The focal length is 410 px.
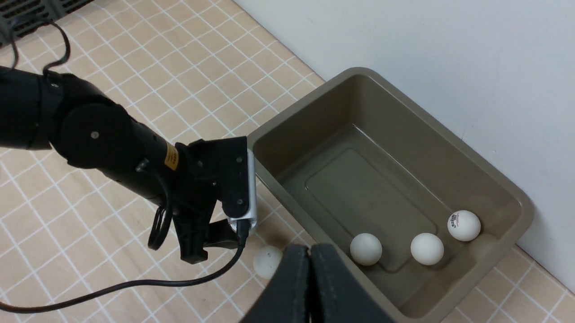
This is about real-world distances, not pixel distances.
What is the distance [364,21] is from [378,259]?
307mm

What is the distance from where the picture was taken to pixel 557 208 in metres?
0.47

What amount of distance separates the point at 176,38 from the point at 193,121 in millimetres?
183

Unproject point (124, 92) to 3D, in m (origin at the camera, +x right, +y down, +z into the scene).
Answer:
(-0.275, -0.123, 0.657)

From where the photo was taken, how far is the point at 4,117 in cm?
26.6

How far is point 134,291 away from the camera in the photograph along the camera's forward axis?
0.51 m

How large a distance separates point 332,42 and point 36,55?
0.50 metres

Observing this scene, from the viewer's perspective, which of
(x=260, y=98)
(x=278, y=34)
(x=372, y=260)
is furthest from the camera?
(x=278, y=34)

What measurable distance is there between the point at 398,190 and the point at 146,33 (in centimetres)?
51.1

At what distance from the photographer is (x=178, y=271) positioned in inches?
20.44

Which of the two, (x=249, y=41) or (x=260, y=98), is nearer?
(x=260, y=98)

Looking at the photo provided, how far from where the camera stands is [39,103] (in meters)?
0.28

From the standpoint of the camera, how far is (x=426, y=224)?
0.56 meters

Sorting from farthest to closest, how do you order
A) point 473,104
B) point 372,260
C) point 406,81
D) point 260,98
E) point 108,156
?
1. point 260,98
2. point 406,81
3. point 372,260
4. point 473,104
5. point 108,156

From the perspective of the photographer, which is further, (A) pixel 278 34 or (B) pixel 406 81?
(A) pixel 278 34

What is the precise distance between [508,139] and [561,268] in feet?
0.62

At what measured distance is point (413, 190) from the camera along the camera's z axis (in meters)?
0.58

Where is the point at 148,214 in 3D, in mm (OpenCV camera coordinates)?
(-201, 62, 555)

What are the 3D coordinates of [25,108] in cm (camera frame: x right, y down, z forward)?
(-18.2, -4.1, 27.5)

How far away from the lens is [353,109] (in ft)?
2.01

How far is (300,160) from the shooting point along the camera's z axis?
1.968ft

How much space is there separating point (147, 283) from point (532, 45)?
19.29 inches

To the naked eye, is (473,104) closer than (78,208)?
Yes
